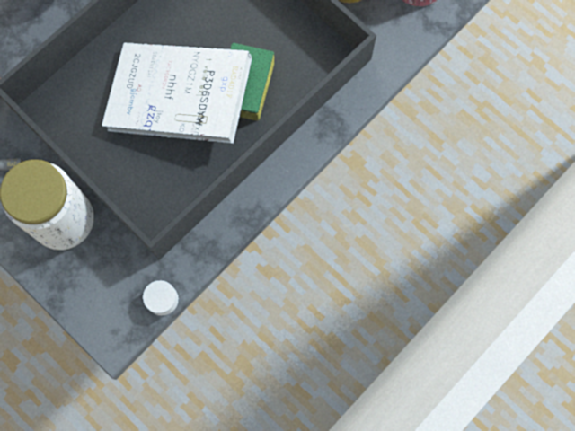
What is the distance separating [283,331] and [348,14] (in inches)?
32.70

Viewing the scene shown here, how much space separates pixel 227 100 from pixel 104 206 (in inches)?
8.55

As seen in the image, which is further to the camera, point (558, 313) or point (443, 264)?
point (443, 264)

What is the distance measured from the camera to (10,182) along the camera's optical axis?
0.999 meters

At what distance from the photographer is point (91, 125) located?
1163 mm

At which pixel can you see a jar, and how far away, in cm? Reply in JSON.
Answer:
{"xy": [46, 204], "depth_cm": 99.2}

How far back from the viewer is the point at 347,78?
1.163m

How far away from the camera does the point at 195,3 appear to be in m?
1.207

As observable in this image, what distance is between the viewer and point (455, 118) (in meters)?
1.891

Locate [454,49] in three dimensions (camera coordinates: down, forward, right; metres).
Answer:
(-0.373, 1.932, 0.375)

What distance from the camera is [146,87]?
114.2cm

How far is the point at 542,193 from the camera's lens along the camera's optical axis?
184.8 centimetres

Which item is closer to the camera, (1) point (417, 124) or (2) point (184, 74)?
(2) point (184, 74)

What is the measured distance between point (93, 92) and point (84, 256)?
22.7 centimetres

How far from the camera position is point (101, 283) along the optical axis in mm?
1112

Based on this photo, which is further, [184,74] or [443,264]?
[443,264]

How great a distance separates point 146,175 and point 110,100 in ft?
0.371

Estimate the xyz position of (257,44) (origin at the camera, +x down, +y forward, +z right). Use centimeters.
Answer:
(-23.8, 119.1, -4.2)
